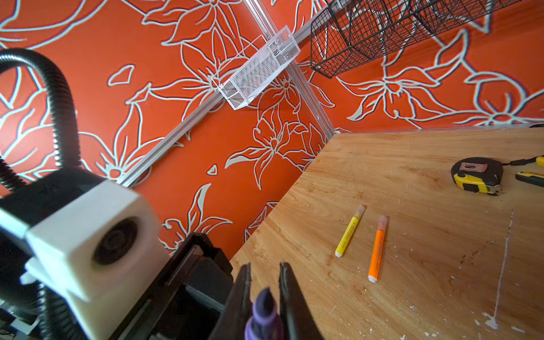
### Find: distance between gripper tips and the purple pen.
3 cm

